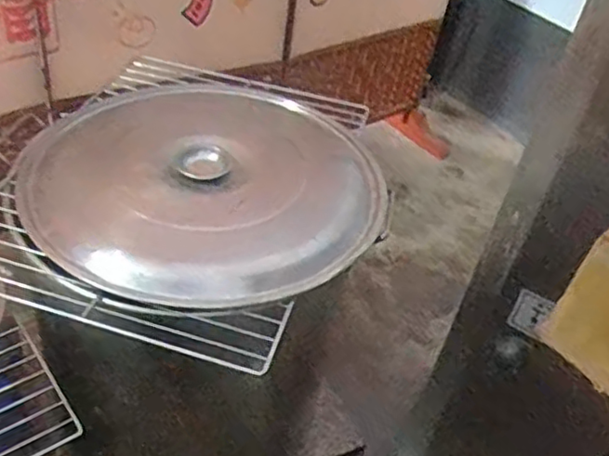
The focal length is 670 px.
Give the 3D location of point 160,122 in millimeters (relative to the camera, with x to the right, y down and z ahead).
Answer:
(-194, -142, 891)

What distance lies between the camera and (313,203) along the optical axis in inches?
33.44

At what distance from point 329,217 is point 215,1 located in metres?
0.65

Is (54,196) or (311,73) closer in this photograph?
(54,196)

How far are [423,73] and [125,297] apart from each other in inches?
50.06

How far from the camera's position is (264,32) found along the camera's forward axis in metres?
1.47

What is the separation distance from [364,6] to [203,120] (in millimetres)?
723

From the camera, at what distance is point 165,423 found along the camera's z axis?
1004 millimetres

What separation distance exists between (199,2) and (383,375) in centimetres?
77.6

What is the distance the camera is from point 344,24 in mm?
1503

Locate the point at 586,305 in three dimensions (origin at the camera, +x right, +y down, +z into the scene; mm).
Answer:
(85, 23, 207)

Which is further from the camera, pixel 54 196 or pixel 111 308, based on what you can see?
pixel 54 196

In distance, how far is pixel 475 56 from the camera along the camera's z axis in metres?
2.07

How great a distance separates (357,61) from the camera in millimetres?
1587

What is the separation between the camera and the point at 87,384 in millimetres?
922

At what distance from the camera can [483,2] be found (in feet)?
6.41

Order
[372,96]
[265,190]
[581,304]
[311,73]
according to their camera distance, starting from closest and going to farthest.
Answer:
[581,304]
[265,190]
[311,73]
[372,96]

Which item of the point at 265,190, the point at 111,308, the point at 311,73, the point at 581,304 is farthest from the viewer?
the point at 311,73

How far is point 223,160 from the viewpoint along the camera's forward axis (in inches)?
34.17

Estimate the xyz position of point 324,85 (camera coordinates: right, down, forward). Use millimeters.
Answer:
(46, -328, 1560)

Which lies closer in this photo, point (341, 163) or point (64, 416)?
point (64, 416)

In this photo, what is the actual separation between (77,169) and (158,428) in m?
0.42

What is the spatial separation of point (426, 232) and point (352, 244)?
860 mm
